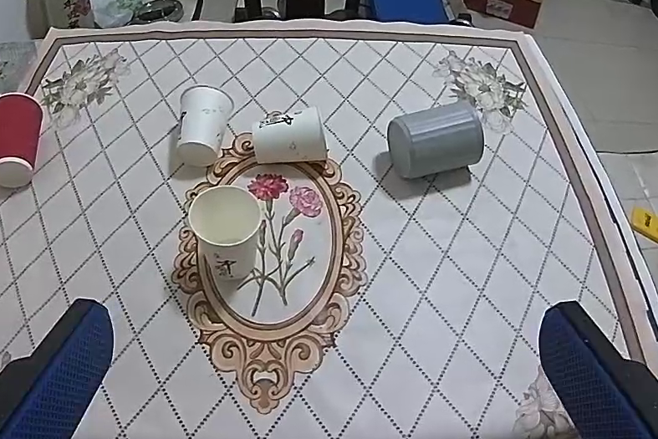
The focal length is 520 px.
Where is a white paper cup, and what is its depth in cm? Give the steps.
Pixel: (224, 216)
Endpoints: (198, 245), (264, 217)
Apparent size = √((264 − 198)² + (245 − 217)²) = 72 px
Physical size ≈ 7.3 cm
Depth = focal length × physical size ÷ apparent size = 520 × 7.3 ÷ 72 = 52.7 cm
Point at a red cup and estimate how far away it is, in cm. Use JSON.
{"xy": [15, 114], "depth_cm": 63.6}
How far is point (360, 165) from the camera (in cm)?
69.7
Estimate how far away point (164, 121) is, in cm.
74.3
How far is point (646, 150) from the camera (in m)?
1.806
